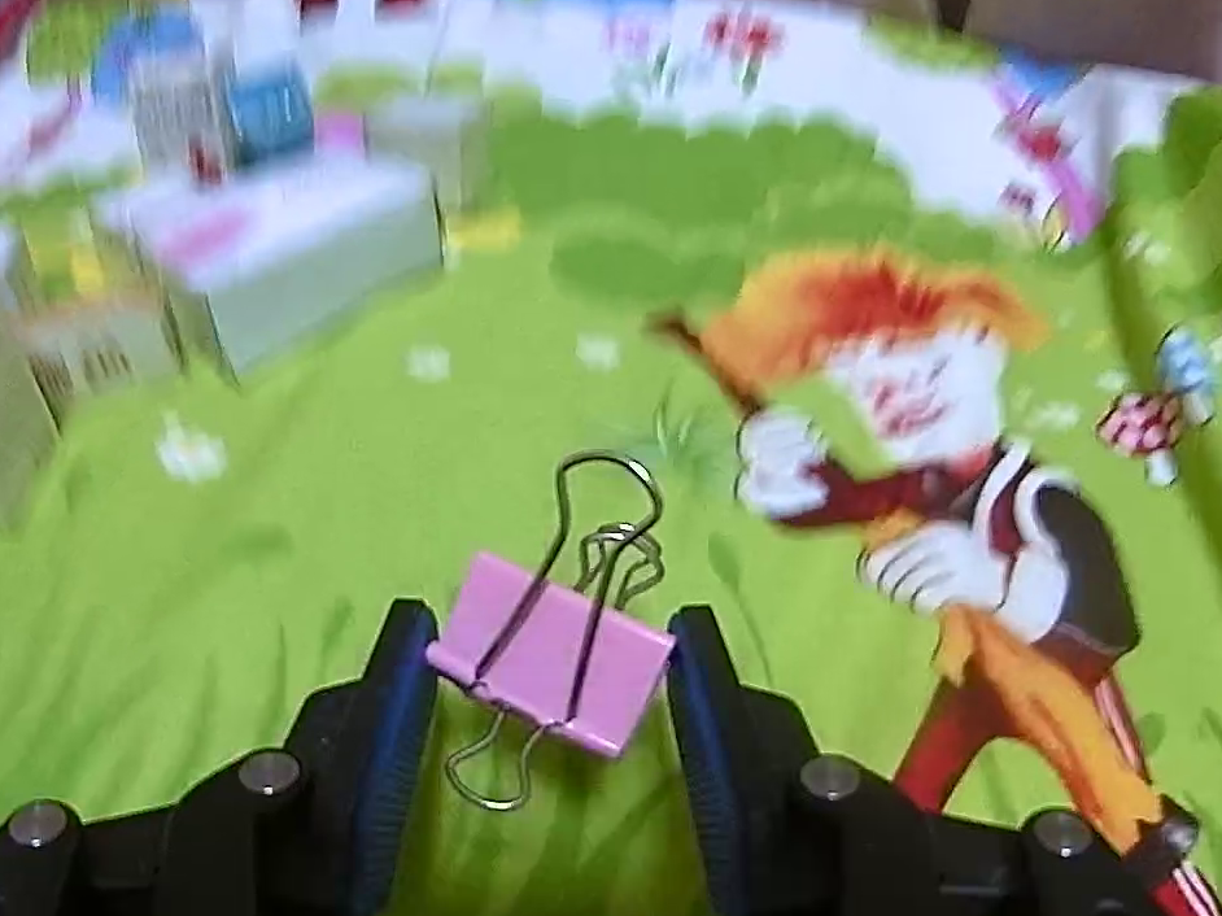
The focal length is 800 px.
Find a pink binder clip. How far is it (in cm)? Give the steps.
Location: (558, 664)
Edges: (462, 585), (658, 686)
Span in the image = √((658 − 462)² + (686 − 585)²) = 220 px
Physical span ≈ 3.2 cm
Depth = focal length × physical span ÷ span in the image = 800 × 3.2 ÷ 220 = 11.6 cm
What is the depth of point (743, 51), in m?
0.38
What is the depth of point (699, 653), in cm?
10.8
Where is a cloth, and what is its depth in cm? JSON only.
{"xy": [280, 593], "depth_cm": 17.4}
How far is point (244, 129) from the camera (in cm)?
25.9
